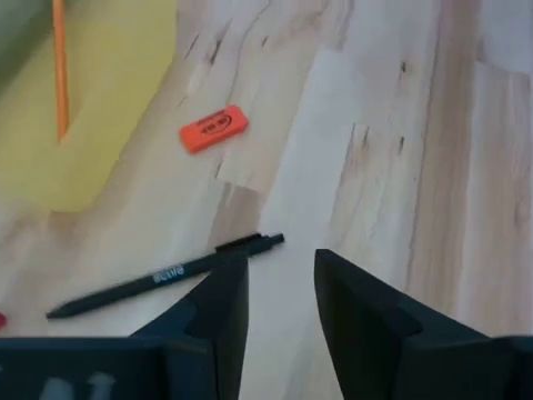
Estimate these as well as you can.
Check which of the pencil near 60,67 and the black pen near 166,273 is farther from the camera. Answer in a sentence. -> Between the black pen near 166,273 and the pencil near 60,67, the one that lies farther from the camera is the pencil.
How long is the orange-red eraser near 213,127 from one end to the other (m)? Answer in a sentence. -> The physical length of the orange-red eraser near 213,127 comes to roughly 0.050 metres.
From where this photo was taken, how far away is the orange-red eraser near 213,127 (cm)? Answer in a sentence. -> The depth of the orange-red eraser near 213,127 is 26.0 centimetres.
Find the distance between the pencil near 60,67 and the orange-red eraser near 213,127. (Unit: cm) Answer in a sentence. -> The estimated distance from the orange-red eraser near 213,127 to the pencil near 60,67 is 12.1 centimetres.
